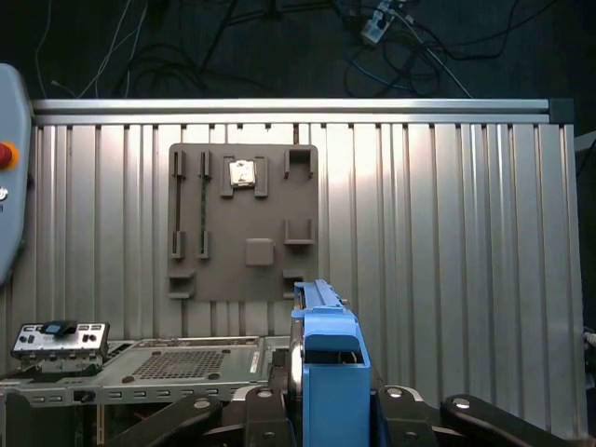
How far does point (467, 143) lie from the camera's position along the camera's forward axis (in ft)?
1.78

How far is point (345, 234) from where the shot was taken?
52.7cm

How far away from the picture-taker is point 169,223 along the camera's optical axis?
50.3 centimetres

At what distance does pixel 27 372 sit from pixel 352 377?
0.40m

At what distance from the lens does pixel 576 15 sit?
4.737 ft

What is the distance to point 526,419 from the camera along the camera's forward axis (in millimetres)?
528

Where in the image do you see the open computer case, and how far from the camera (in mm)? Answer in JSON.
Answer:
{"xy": [141, 369], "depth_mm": 377}

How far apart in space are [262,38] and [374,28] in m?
0.43

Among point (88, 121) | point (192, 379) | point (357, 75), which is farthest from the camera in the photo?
point (357, 75)

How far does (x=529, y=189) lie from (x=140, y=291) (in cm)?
58.3

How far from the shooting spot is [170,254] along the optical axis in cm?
48.4

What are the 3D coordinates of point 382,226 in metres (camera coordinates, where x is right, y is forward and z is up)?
(0.121, 0.530, 0.002)

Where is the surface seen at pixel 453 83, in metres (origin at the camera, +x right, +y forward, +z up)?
(0.603, 1.421, 0.563)

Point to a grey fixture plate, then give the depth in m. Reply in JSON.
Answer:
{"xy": [244, 223], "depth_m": 0.510}

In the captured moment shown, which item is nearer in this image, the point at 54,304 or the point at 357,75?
the point at 54,304

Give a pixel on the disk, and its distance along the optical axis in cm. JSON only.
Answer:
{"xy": [296, 364], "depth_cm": 12.3}

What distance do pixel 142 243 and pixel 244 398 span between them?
17.66 inches

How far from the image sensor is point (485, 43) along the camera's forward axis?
1.43 m

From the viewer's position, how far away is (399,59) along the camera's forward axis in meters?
1.41
